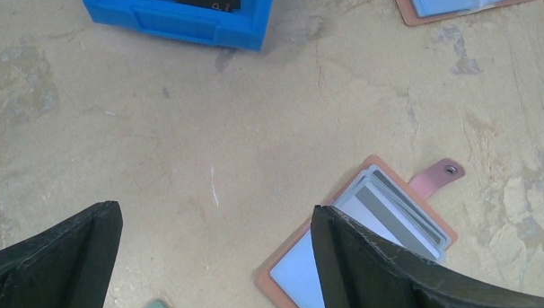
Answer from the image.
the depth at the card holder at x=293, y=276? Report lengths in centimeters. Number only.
32.3
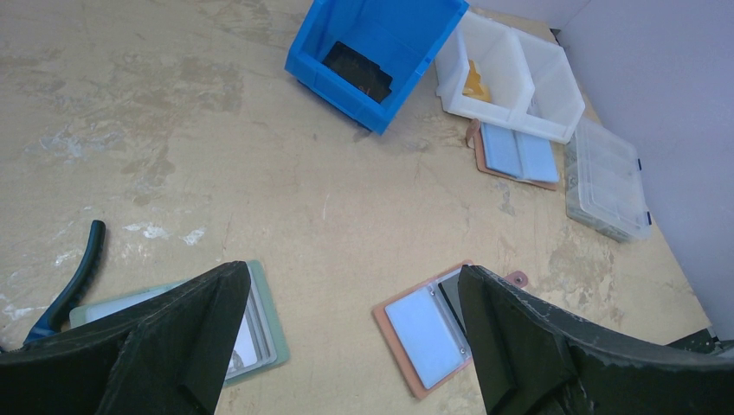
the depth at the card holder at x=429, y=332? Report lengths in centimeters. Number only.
41.8
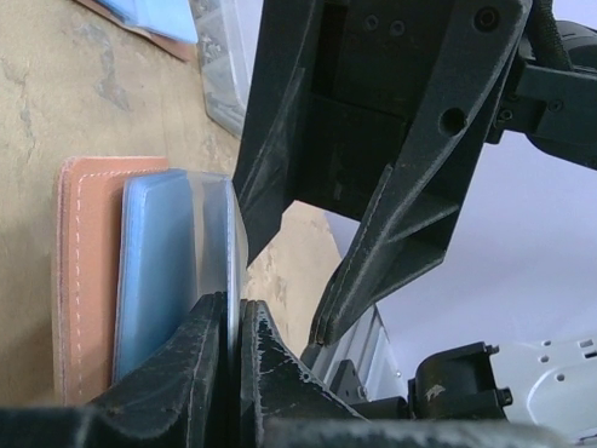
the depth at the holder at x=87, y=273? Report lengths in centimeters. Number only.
10.6
